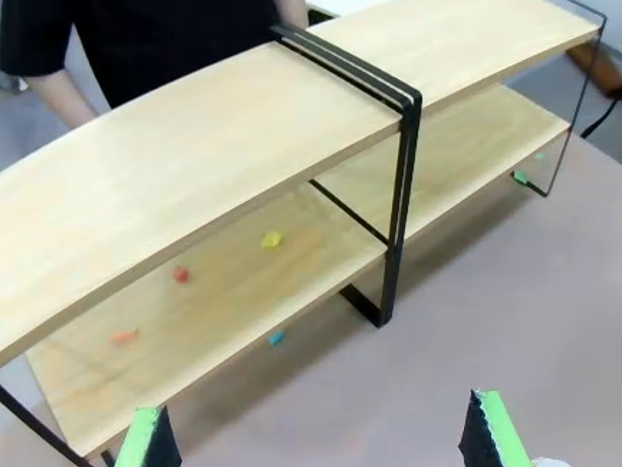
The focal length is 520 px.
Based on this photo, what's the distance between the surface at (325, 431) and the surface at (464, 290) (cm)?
Approximately 29.3 cm
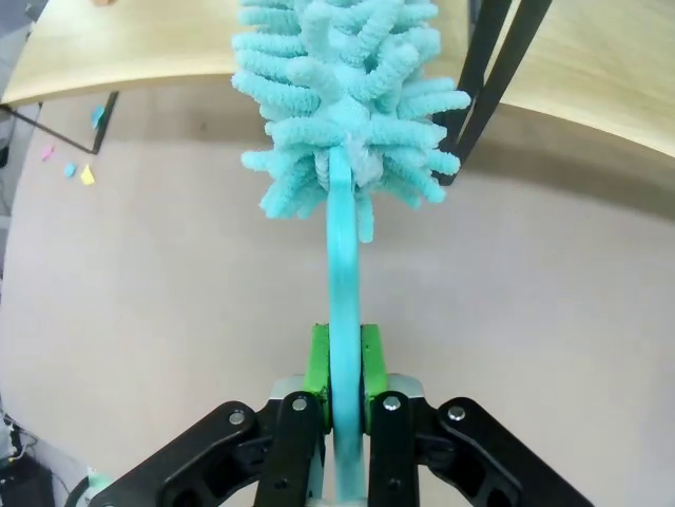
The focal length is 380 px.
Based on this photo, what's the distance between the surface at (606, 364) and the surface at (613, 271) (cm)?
Approximately 9.5 cm
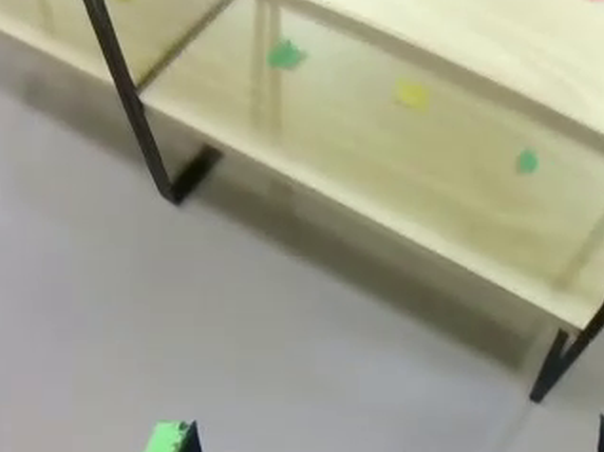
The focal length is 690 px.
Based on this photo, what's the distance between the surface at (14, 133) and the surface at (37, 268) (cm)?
Approximately 18.9 cm
